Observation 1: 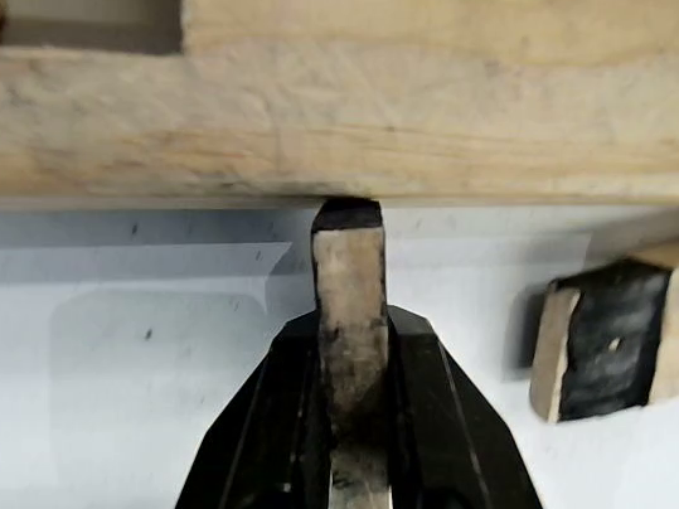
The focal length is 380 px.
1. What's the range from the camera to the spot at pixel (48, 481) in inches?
4.1
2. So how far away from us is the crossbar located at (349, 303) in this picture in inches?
2.6
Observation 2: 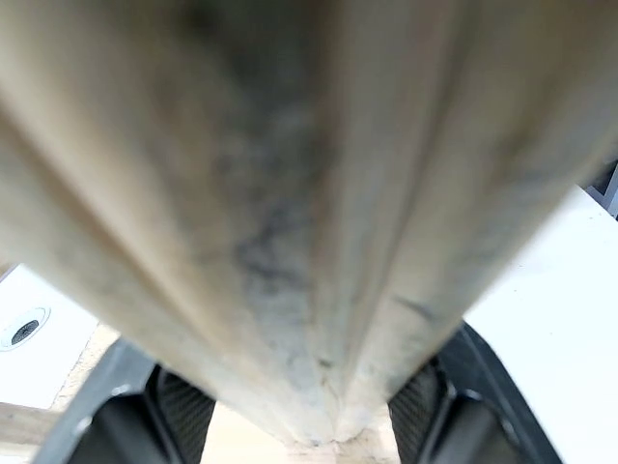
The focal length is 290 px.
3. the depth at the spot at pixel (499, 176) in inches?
1.5
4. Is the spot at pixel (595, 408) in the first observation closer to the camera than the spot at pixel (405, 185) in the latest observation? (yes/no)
no
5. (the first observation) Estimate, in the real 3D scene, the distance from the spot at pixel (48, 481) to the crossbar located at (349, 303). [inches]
4.1
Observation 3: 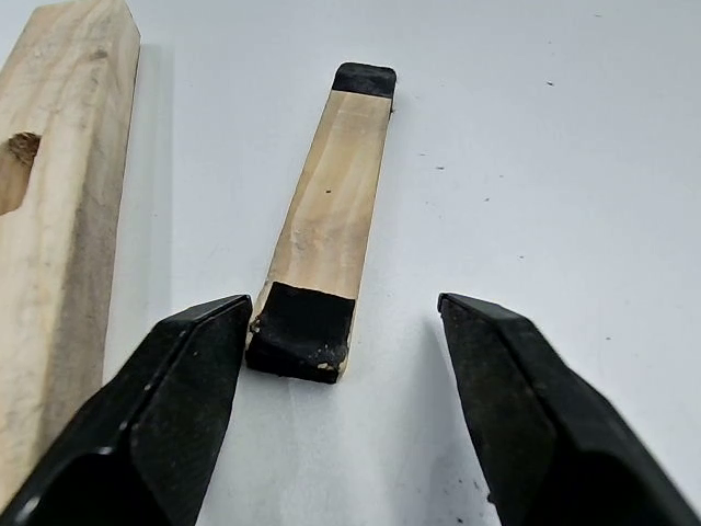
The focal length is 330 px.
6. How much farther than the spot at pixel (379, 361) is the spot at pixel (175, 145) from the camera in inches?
1.4
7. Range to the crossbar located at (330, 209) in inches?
4.3
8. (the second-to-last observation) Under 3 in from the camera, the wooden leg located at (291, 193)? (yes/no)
yes
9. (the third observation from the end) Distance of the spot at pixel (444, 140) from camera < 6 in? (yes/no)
yes
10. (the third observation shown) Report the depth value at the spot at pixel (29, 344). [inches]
2.7
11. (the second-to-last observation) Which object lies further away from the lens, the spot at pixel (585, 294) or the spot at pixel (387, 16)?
spot at pixel (585, 294)
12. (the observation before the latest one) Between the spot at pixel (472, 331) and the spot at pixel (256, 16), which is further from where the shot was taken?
spot at pixel (472, 331)
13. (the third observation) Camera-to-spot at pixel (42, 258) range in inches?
3.2
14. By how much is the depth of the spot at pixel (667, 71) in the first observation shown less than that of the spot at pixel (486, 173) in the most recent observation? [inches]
2.7
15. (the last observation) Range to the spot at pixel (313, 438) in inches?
3.4
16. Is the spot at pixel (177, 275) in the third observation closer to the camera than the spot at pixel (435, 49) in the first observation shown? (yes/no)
no
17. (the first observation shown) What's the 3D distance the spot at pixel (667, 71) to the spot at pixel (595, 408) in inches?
3.3
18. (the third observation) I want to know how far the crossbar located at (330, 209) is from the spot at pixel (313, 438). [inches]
2.7
